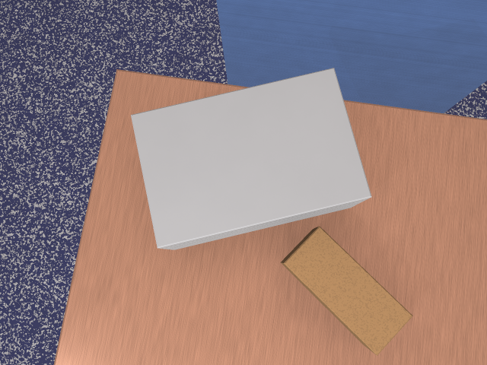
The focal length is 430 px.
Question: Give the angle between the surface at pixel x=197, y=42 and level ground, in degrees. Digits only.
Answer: 0

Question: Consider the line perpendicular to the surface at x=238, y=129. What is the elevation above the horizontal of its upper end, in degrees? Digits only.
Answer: 90

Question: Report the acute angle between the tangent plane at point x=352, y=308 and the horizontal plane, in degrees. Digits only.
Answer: 0

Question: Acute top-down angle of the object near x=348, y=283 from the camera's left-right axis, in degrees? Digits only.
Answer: 45

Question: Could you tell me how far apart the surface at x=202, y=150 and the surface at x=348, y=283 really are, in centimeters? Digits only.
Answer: 13

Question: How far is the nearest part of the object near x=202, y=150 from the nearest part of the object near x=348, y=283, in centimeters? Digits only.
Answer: 1

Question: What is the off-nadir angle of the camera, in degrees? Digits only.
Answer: 10

